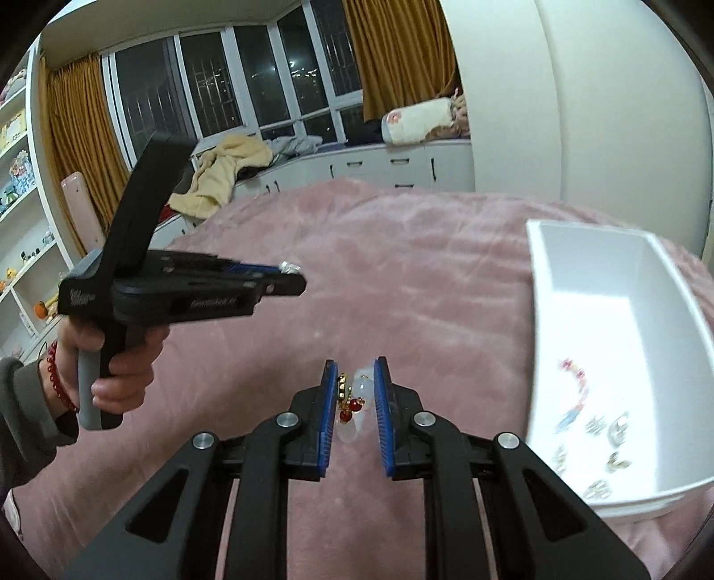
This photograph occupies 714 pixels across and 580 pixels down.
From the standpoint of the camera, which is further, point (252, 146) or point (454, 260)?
point (252, 146)

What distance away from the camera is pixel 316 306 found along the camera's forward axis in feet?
1.257

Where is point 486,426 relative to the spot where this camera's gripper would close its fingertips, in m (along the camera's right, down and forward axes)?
(0.108, 0.073, 0.064)

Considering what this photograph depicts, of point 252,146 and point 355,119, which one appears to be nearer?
point 252,146

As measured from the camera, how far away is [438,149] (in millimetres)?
1317

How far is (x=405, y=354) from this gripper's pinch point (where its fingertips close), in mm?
168

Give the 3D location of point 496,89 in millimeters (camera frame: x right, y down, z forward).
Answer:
(528, -786, 712)

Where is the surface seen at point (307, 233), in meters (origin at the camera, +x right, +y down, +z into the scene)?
(-0.106, -0.136, 0.576)

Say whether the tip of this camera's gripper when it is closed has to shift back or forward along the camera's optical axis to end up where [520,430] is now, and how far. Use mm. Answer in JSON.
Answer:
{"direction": "forward", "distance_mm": 50}

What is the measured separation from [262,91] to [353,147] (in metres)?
1.483

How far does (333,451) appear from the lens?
0.721 ft

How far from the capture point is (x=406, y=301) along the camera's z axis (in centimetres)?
35.2

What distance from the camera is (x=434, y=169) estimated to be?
1.415 m

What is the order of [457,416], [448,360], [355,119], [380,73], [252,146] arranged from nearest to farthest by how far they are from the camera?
[457,416]
[448,360]
[380,73]
[252,146]
[355,119]

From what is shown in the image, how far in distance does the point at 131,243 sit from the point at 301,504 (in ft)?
0.746

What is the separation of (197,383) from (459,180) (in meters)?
1.520

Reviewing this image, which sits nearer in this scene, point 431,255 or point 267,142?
point 431,255

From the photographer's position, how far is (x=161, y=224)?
131.2cm

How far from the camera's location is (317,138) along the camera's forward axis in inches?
79.94

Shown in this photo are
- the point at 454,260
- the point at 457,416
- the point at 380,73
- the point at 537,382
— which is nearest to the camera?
the point at 537,382

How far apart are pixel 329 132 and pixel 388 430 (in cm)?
285.3

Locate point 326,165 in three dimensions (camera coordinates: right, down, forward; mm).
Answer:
(-228, -981, 1877)

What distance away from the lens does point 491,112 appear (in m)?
0.792

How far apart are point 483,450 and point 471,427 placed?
156 mm

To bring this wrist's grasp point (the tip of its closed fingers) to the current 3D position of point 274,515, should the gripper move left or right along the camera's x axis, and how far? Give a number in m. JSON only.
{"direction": "left", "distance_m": 0.019}

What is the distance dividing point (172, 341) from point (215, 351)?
10.3 cm

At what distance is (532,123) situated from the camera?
71.7 centimetres
